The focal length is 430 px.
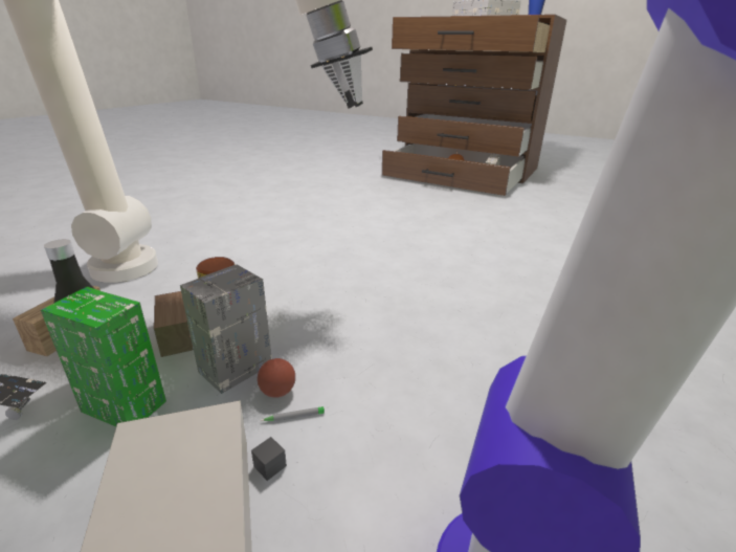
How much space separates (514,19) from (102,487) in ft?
5.001

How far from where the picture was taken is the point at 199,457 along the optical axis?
0.458 m

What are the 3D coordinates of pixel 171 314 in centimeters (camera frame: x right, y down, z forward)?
(-33.4, 6.5, 72.5)

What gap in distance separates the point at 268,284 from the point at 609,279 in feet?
2.633

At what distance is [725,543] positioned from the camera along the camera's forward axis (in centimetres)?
46.3

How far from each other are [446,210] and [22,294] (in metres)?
1.130

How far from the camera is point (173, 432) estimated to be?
48.7 centimetres

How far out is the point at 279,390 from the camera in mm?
614

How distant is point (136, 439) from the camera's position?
1.566ft

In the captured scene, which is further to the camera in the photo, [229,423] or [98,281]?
[98,281]

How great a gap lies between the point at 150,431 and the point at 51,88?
67.9cm

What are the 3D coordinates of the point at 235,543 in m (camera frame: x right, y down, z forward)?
(-0.117, 0.236, 0.381)

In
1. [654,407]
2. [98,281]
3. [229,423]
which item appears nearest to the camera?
[654,407]

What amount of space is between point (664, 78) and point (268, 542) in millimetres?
514

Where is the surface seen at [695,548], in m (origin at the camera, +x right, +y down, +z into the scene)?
(0.349, 0.289, 0.458)

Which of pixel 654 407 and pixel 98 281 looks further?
pixel 98 281

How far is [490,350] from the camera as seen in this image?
749mm

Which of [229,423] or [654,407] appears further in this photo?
[229,423]

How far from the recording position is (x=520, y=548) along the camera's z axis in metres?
0.293

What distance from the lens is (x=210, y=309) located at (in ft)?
1.902

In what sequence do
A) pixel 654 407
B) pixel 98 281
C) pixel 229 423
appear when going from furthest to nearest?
pixel 98 281 → pixel 229 423 → pixel 654 407

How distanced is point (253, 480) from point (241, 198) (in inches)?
43.96

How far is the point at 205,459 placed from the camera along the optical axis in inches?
17.96
